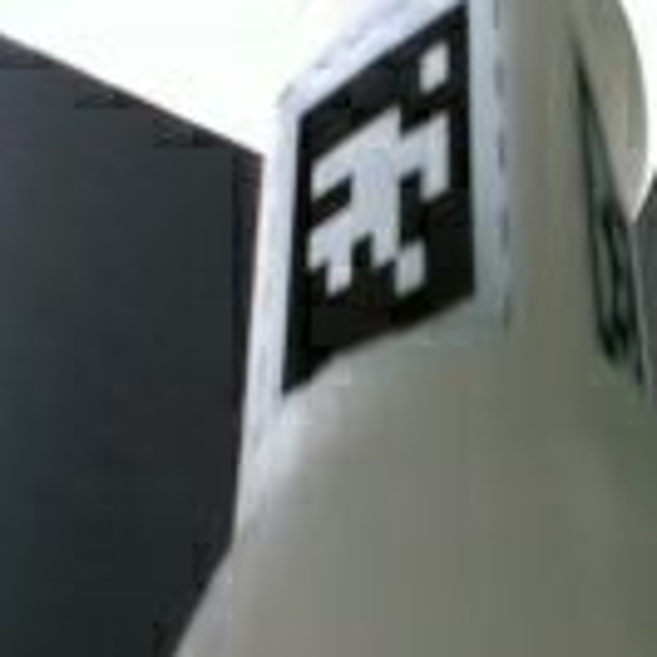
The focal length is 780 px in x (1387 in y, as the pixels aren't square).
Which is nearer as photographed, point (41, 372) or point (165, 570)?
point (41, 372)

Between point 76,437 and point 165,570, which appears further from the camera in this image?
point 165,570

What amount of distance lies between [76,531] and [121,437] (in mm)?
36

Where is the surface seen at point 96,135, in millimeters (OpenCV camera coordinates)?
(-61, -29, 215)

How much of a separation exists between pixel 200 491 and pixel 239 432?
2.3 centimetres

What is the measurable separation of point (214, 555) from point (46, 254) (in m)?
0.087

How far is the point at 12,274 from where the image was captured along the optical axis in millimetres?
238

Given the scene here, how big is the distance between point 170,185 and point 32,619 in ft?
0.458

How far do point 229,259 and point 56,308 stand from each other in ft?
0.179

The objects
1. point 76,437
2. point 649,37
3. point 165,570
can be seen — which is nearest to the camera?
point 649,37

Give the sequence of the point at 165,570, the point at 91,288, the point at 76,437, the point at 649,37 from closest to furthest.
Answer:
the point at 649,37
the point at 91,288
the point at 76,437
the point at 165,570

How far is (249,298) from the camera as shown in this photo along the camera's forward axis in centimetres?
23.4

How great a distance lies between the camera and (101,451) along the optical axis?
0.266m

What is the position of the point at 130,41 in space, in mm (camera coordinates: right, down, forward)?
(-40, -33, 167)

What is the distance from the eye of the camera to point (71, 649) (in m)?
0.313

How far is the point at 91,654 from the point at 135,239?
12.7 cm

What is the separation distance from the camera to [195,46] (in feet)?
0.545

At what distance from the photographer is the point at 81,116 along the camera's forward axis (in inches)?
8.39

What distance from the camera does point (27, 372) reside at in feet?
0.833

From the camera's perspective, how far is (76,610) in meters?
0.302

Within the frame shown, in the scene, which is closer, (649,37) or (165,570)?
(649,37)

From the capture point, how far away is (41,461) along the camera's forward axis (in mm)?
270

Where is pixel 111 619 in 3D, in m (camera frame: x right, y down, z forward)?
(-0.082, 0.062, 0.303)
